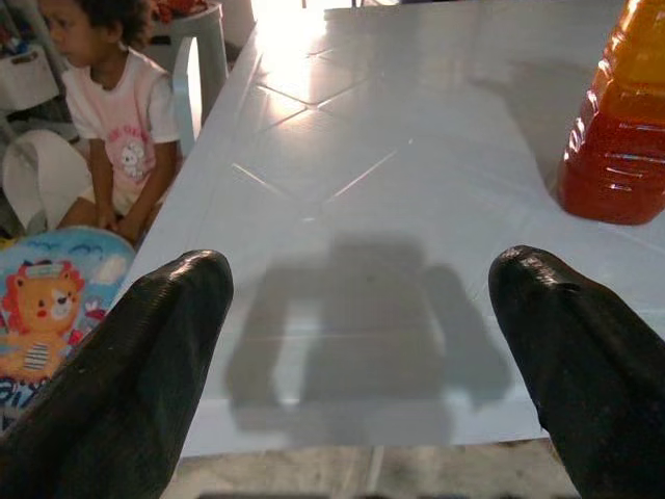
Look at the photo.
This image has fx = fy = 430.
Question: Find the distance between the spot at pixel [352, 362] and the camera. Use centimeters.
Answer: 17.2

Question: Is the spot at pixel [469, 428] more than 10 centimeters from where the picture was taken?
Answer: Yes

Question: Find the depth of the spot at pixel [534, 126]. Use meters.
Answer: 0.339

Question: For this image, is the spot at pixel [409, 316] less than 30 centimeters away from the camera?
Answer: Yes

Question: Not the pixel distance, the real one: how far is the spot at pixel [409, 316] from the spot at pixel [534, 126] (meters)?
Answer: 0.236

